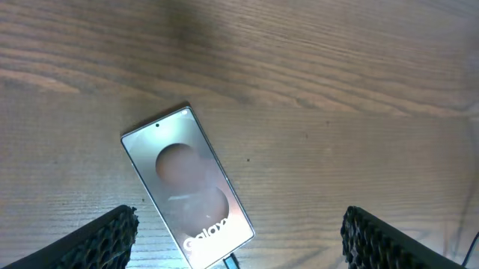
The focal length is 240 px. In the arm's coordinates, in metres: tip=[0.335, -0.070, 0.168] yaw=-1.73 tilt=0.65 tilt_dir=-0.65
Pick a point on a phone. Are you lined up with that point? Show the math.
Phone: pixel (175, 163)
Going straight down, the gripper lands at: (184, 182)
Gap right in the picture ≈ -0.010 m
Gap up in the picture ≈ 0.021 m
Picture right, in the arm's axes = (cos(yaw), sin(yaw)) = (cos(-1.73), sin(-1.73)) = (-0.159, -0.987)
Picture up, in the arm's axes = (-sin(yaw), cos(yaw)) = (0.987, -0.159)
Move = gap right × picture right + gap up × picture up = -0.010 × (-0.159, -0.987) + 0.021 × (0.987, -0.159) = (0.022, 0.007) m
Target = tip + move = (0.335, -0.070) + (0.022, 0.007) = (0.357, -0.063) m
Distance to move = √(0.022² + 0.007²) = 0.023 m
Lined up (within 0.02 m)? 0.023 ≥ 0.02, so no
